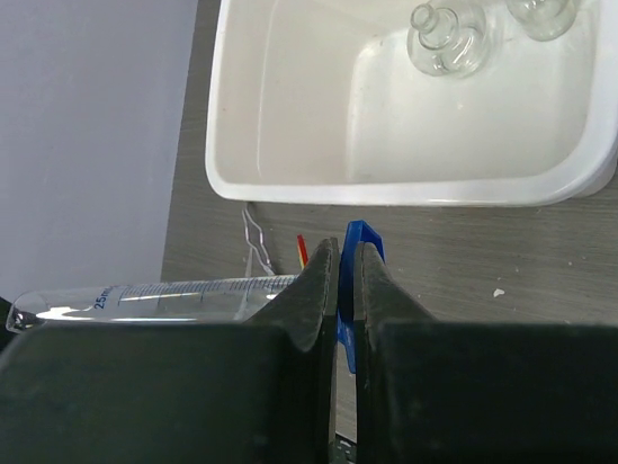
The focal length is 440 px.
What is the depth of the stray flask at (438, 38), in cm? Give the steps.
Real size ≈ 7.3 cm
Endpoints: (408, 45), (486, 29)
Apparent size = √((486 - 408)² + (45 - 29)²) = 80 px
Distance = focal length × real size / apparent size = 440 × 7.3 / 80 = 40.1 cm
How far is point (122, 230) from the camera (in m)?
0.767
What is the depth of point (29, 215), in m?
0.659
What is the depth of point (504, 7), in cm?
41.5
